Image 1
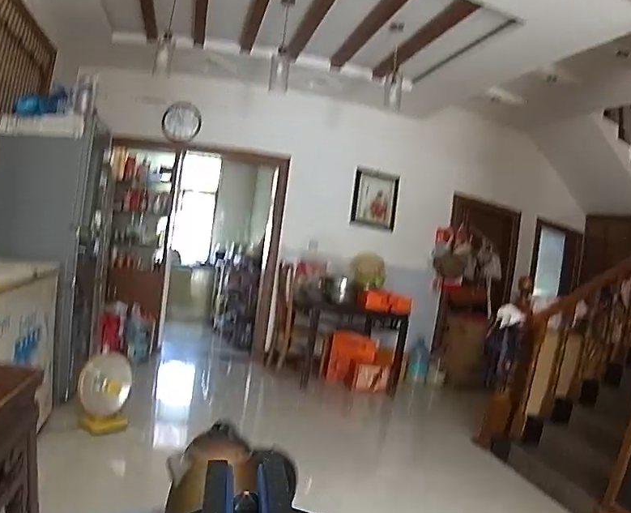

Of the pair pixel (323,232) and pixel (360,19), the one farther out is pixel (323,232).
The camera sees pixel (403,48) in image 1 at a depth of 12.1 feet.
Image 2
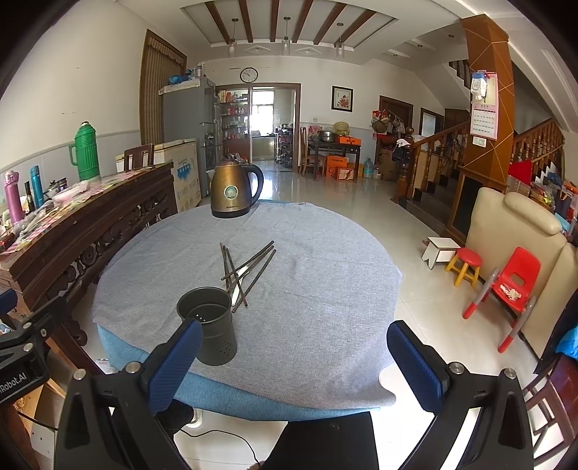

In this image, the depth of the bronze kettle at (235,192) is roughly 2.6 feet.
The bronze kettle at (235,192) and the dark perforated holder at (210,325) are 2.0 feet apart.
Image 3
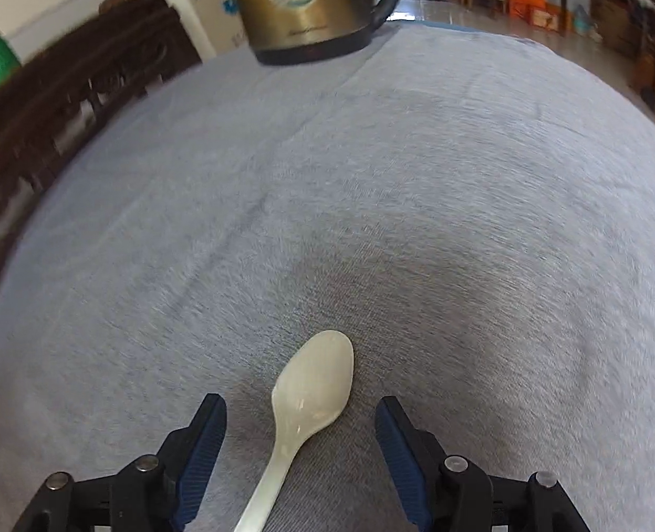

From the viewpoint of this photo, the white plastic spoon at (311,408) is 0.4 feet away.
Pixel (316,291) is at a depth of 0.5 feet.
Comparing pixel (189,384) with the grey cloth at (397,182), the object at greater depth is the grey cloth at (397,182).
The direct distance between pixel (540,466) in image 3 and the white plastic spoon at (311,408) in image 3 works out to 0.3 feet.
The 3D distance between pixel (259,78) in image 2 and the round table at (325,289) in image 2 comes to 15.9 feet.
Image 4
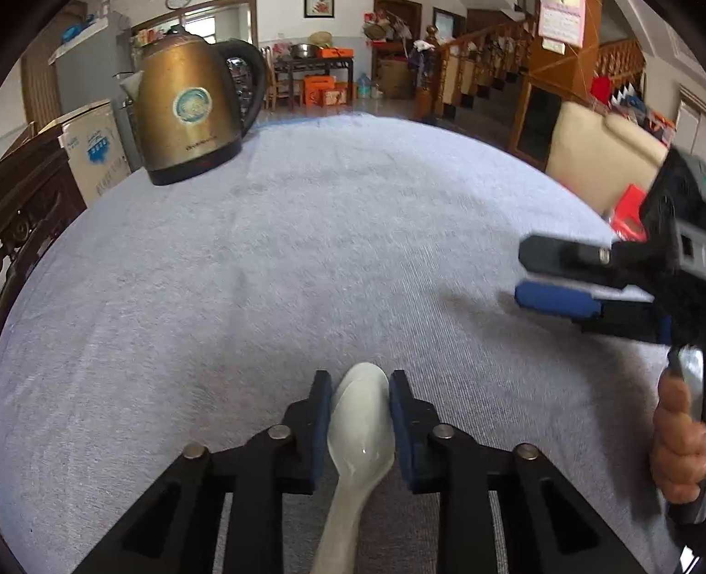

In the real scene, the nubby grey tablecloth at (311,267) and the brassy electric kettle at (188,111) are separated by 0.9 feet, point to point.
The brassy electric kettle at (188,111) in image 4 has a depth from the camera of 0.8 feet.
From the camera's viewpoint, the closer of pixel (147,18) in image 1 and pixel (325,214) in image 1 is pixel (147,18) in image 1.
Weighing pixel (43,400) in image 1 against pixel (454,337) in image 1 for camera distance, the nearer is pixel (43,400) in image 1.
